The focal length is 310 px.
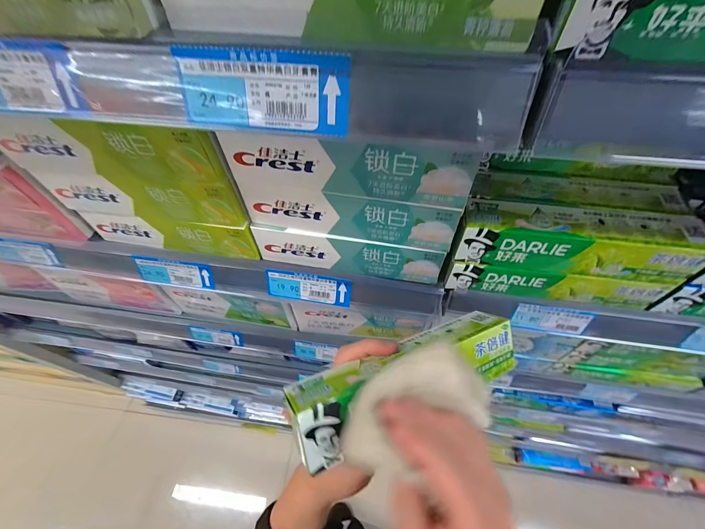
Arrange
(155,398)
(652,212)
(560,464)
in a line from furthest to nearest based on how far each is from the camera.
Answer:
(155,398) → (560,464) → (652,212)

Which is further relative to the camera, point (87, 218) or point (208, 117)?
point (87, 218)

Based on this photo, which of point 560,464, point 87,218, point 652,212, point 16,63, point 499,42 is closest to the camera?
point 499,42

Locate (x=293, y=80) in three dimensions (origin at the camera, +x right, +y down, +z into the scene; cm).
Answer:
(-3.3, -10.2, 17.2)

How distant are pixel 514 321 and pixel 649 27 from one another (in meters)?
0.274

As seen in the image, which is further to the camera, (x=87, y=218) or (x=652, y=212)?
(x=87, y=218)

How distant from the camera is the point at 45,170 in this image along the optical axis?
299mm

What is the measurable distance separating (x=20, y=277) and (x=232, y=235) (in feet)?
1.843

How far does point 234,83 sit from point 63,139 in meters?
0.190

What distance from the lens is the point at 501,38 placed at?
0.513ft

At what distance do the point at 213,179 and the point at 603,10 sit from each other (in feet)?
0.906

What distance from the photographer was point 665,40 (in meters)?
0.144

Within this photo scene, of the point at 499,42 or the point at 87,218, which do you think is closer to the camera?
the point at 499,42

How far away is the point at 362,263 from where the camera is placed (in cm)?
33.4

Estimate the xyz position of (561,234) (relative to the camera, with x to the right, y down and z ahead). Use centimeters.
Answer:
(17.7, -2.6, 26.3)

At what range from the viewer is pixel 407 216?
0.270 m

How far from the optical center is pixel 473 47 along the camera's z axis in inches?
6.39

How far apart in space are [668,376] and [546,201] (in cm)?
39.4

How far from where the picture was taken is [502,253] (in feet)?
0.936

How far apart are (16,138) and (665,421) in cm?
109.8

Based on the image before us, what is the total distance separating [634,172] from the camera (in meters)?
0.300

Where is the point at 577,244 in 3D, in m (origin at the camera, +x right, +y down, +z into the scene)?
(0.191, -0.017, 0.263)

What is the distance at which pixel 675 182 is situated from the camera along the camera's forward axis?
0.295 m
